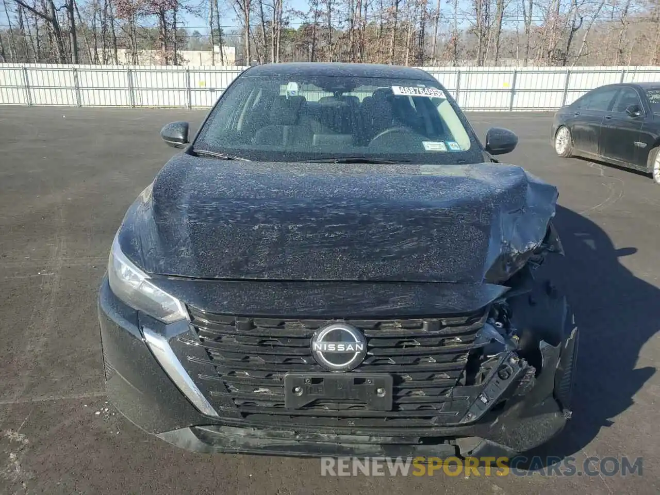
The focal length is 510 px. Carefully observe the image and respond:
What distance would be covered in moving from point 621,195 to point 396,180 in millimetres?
6328

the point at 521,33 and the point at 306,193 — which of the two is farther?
the point at 521,33

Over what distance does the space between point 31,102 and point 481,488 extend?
29.0 m

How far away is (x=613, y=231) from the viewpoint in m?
5.85

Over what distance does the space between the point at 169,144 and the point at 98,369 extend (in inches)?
68.5

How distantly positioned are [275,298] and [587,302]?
10.3ft

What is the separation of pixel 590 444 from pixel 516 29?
39175mm

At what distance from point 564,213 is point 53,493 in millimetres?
6163

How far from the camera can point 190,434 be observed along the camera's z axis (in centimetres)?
190

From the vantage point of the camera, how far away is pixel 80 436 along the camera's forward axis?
8.16ft

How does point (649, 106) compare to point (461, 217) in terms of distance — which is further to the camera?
point (649, 106)

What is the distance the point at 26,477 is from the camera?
2219 millimetres

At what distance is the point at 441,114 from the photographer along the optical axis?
3.46 m

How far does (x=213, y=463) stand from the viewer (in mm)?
2311

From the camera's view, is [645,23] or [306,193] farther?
[645,23]

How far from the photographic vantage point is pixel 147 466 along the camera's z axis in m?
2.28

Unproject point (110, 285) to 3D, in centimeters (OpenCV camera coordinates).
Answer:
(-92, 16, 214)

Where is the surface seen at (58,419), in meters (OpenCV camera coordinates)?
(-1.39, 0.88, 2.61)

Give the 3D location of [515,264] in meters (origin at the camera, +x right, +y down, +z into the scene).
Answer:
(0.76, 0.07, 2.09)

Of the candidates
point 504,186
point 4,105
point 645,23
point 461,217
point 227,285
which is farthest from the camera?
point 645,23

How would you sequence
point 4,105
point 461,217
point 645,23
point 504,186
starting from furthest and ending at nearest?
point 645,23, point 4,105, point 504,186, point 461,217

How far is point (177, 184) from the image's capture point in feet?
8.18

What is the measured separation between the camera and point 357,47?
107 ft
